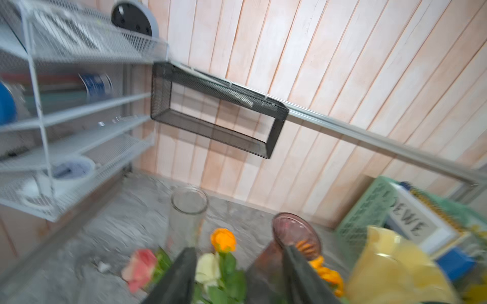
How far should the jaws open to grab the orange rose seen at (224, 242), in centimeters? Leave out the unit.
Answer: 6.7
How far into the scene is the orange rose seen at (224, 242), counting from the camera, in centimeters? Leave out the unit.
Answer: 44.1
